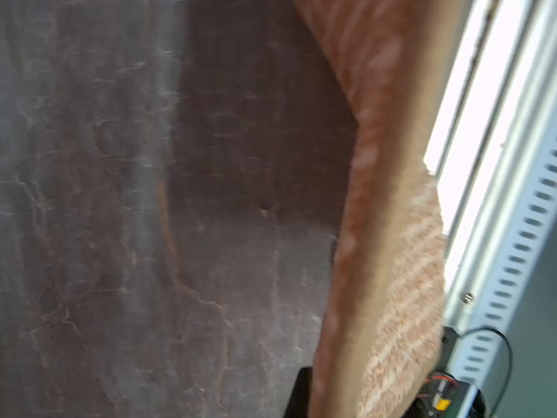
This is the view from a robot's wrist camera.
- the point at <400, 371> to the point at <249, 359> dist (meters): 0.157
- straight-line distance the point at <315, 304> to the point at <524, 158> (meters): 0.205
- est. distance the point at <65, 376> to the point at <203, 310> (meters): 0.130
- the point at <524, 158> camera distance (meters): 0.205
